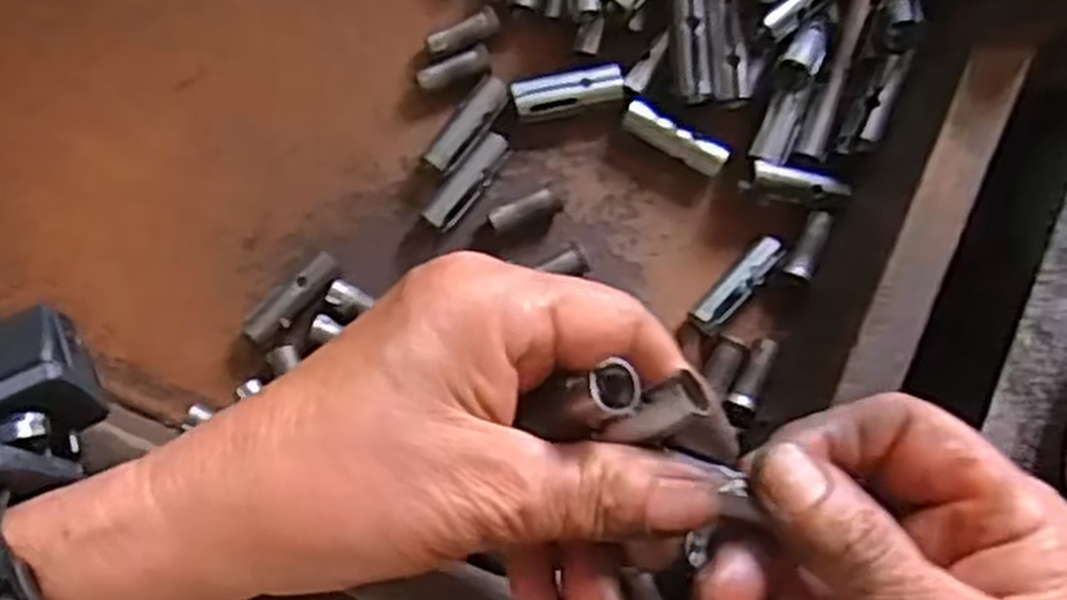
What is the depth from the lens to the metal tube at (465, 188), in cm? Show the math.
Edges: (506, 139), (427, 226)
Physical size across the line of sight ≈ 4.0 cm
Apparent size = √((506 - 427)² + (226 - 139)²) = 118 px
Focal length ≈ 980 px
Depth = focal length · physical size / apparent size = 980 · 4.0 / 118 = 33.2 cm
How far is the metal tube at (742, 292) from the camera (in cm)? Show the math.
Edges: (780, 239), (696, 331)
Physical size across the line of sight ≈ 4.2 cm
Apparent size = √((780 - 696)² + (331 - 239)²) = 125 px
Depth = focal length · physical size / apparent size = 980 · 4.2 / 125 = 32.9 cm
